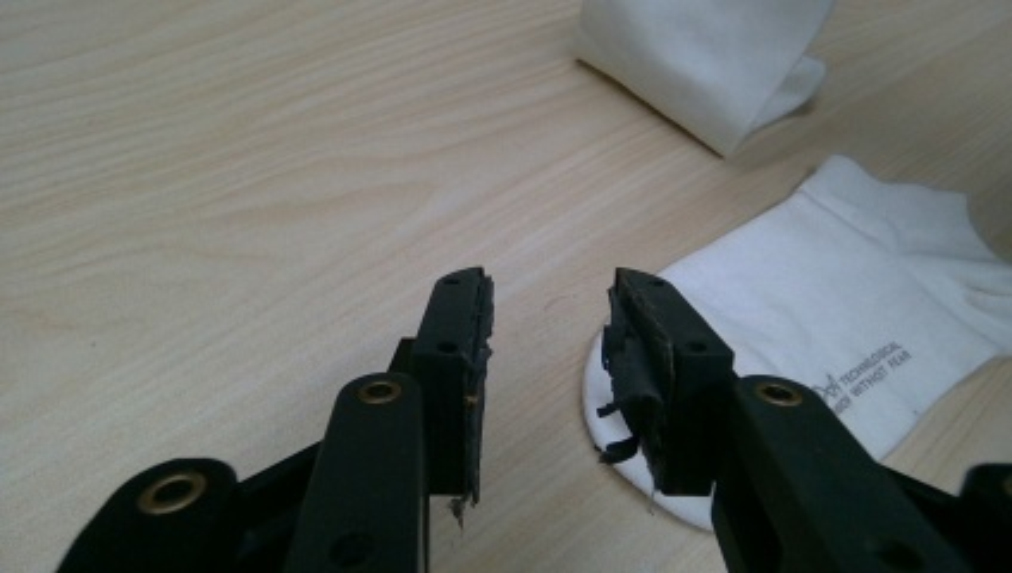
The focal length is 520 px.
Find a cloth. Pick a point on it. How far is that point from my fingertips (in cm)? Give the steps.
Where the fingertips would meet: at (550, 321), depth ≈ 11.4 cm
Cloth: at (853, 292), depth ≈ 18.2 cm
Ahead = object depth − fingertip depth = 18.2 − 11.4 = 6.8 cm
Right of the fingertips ≈ 11.3 cm
Down from the fingertips ≈ -0.5 cm
Straight-line distance = √(ahead² + right² + down²) = √(6.8² + 11.3² + (-0.5)²) = 13.2 cm
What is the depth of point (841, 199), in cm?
20.6
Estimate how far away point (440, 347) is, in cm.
7.8
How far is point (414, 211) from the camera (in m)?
0.173
